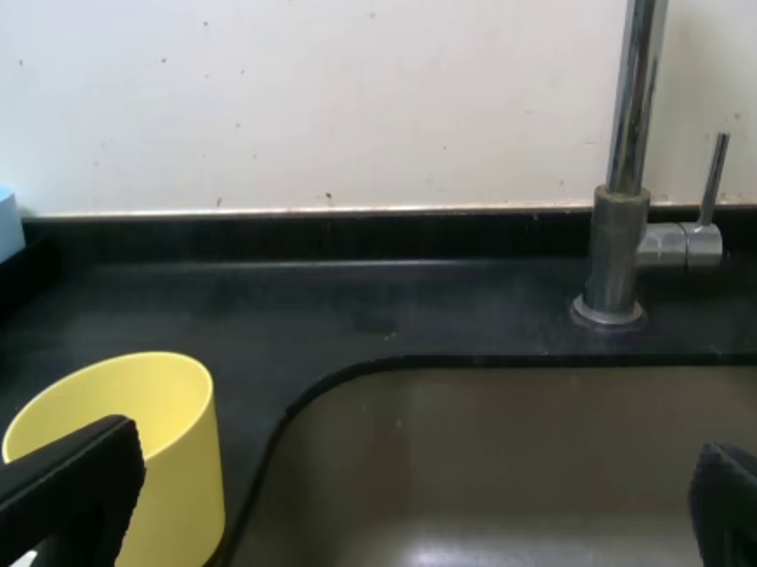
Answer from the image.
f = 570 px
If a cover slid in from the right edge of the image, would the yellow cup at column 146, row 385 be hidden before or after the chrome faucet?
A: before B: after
B
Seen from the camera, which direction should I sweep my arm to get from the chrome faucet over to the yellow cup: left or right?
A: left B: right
A
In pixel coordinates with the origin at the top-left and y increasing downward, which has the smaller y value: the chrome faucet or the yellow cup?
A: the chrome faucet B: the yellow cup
A
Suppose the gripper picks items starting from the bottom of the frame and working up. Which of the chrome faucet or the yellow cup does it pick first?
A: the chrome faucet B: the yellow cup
B
